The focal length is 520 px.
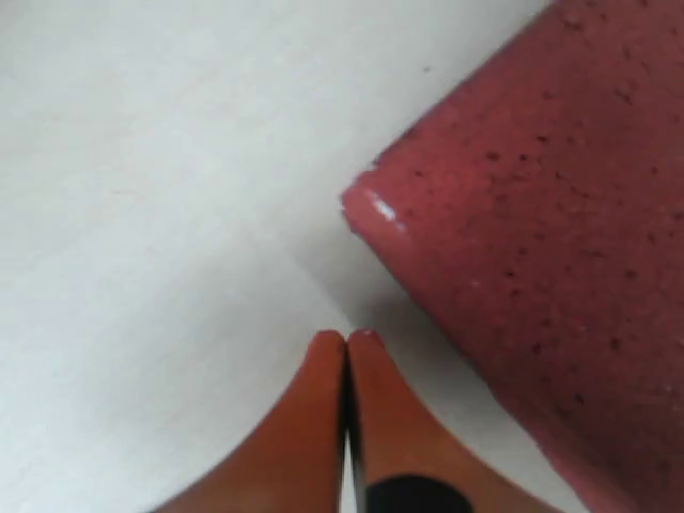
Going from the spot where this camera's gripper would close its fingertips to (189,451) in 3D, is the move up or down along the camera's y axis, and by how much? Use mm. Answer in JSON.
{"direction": "down", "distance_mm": 27}

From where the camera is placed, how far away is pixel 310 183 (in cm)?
15.0

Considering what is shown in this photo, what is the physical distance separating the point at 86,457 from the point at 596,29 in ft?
0.53

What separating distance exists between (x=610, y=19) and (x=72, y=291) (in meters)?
0.14

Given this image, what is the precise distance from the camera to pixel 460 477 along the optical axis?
0.07 meters

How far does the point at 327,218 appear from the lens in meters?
0.15

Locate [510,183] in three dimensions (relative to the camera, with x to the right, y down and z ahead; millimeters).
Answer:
(34, -10, 106)

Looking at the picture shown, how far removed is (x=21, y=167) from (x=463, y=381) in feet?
0.44

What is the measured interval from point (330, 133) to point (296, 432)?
94 mm

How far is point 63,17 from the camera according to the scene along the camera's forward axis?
0.14 meters

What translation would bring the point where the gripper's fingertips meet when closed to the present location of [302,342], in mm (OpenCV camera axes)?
(-12, -1, 29)

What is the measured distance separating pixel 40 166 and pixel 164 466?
0.286 ft

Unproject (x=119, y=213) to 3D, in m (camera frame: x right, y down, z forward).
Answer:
(-0.060, -0.005, 0.143)

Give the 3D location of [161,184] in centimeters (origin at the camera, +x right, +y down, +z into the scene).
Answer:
(-4.9, -1.3, 14.5)

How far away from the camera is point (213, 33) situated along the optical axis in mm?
150

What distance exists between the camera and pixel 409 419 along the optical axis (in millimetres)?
80

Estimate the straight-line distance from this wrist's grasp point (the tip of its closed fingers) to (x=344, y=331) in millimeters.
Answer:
30

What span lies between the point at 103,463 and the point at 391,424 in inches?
3.92

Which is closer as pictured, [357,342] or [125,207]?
[357,342]

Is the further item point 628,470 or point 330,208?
point 330,208

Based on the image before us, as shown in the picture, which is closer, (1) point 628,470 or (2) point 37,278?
(1) point 628,470

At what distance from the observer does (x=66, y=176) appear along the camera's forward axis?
0.14 m

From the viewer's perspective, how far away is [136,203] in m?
0.14

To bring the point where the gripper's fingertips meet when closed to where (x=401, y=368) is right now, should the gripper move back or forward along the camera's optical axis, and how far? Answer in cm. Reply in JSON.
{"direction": "forward", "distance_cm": 3.1}

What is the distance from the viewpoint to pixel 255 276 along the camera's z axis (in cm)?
14.7
